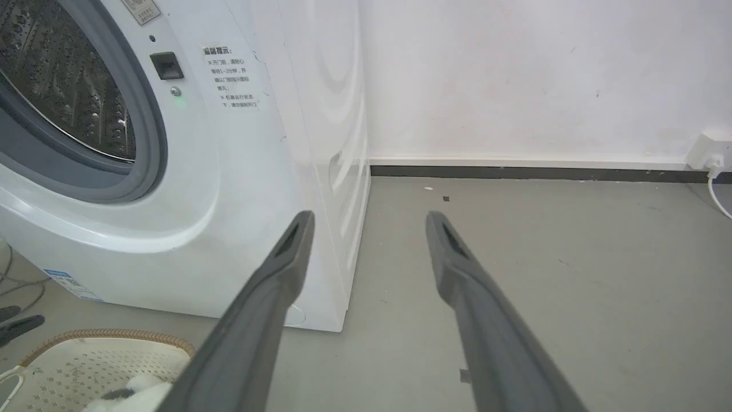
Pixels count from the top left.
**How much distance separates the camera from the spot at pixel <474, 125>?**
about 75.3 centimetres

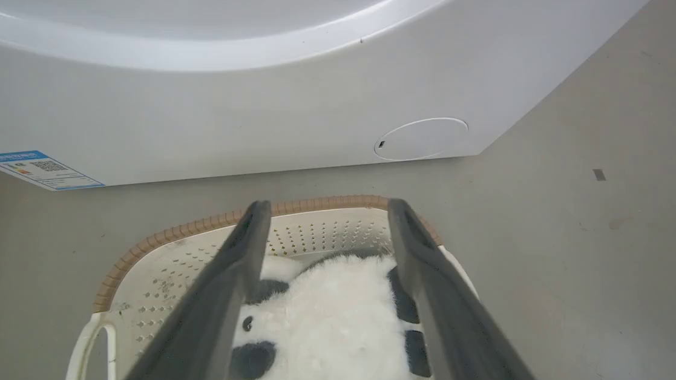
**How much distance separates the camera from the spot at pixel <35, 19>?**
about 18.2 centimetres

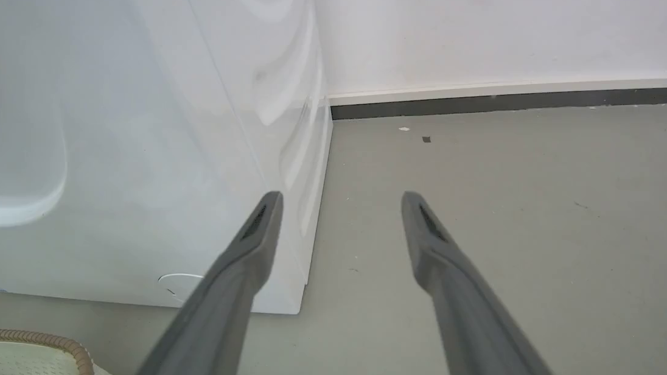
**How much distance separates the camera from the spot at pixel <230, 221>?**
about 26.4 centimetres

